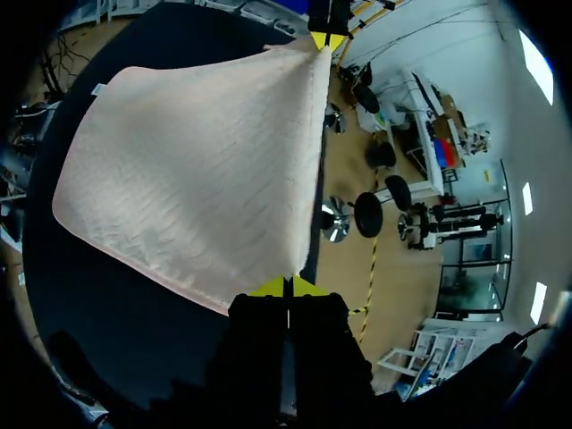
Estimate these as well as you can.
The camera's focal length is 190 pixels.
Q: Less than 8 centimeters from the camera: is that where the towel seen at (197, 171) is? (Y/N)
A: N.
Q: How far from the camera would you say the spot at pixel (431, 330) is? Roughly is fine. Tell me briefly.
A: 220 centimeters.
Q: How far into the scene is the spot at pixel (394, 176), counting from the camera? Roughly is fine. Tell me briefly.
A: Looks like 103 centimeters.
Q: If I'm looking through this camera, how far away is the spot at pixel (199, 355)? Roughly is fine. Tell me briefly.
A: 24 centimeters or so.
Q: farther from camera: the spot at pixel (142, 189) or the spot at pixel (350, 96)? Tell me briefly.
A: The spot at pixel (350, 96) is the farther one.
Q: Work out how far the spot at pixel (337, 267) is from the camera's viewpoint. Roughly is fine. Tell me briefly.
A: That's 141 centimeters.
